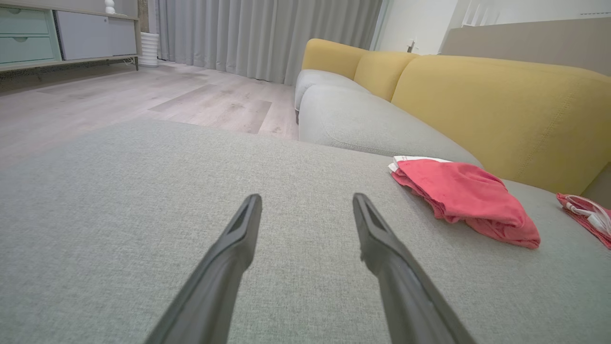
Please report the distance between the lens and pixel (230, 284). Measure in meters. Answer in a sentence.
Pixel (230, 284) is at a depth of 0.070m.
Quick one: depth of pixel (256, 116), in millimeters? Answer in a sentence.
The distance between the lens and pixel (256, 116) is 1846mm.
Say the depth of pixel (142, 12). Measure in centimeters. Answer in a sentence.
The camera is separated from pixel (142, 12) by 257.4cm.
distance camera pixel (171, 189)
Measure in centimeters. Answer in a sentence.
The estimated depth of pixel (171, 189) from the camera is 25.2cm.
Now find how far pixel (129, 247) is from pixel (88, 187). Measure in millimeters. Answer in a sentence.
Measured point to point, pixel (88, 187) and pixel (129, 247) are 110mm apart.
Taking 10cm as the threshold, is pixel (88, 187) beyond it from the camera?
Yep.
